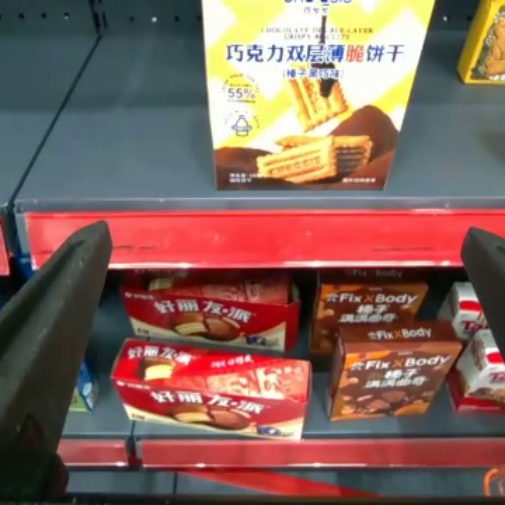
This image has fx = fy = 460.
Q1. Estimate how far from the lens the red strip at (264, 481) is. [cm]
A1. 60.9

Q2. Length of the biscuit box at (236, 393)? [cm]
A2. 22.1

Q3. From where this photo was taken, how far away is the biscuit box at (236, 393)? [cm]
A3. 50.7

